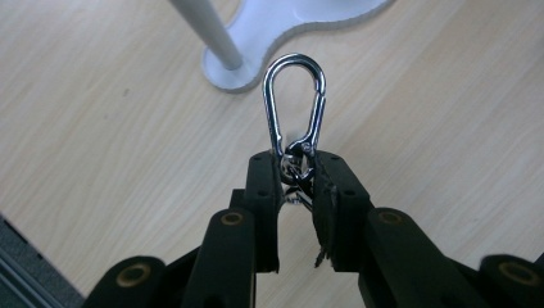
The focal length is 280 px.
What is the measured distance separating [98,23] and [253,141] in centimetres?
21.5

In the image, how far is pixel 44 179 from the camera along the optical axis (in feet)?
0.99

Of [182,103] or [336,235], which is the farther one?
[182,103]

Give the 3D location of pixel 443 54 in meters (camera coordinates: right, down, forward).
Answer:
(0.158, -0.092, 0.255)

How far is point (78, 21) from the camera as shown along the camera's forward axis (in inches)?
11.88

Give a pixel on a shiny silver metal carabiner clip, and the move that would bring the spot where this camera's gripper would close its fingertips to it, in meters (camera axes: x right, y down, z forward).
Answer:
(295,107), offset (0.013, -0.053, 0.157)

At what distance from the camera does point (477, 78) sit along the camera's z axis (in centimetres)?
25.2

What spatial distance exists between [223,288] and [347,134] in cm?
23.2

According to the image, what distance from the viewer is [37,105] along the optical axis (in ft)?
1.00

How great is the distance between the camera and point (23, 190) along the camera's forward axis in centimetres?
30.6

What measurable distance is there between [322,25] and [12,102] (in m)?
0.35

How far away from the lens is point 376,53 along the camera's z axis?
0.860 feet

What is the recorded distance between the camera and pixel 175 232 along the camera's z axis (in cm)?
28.3

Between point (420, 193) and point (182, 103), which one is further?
point (182, 103)

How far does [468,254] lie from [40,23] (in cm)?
49.9

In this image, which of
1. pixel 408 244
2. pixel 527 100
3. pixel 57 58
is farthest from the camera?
pixel 57 58

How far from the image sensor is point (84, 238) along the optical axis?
29.6cm

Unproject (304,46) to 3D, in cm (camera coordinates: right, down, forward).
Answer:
(3.2, -10.4, 27.0)
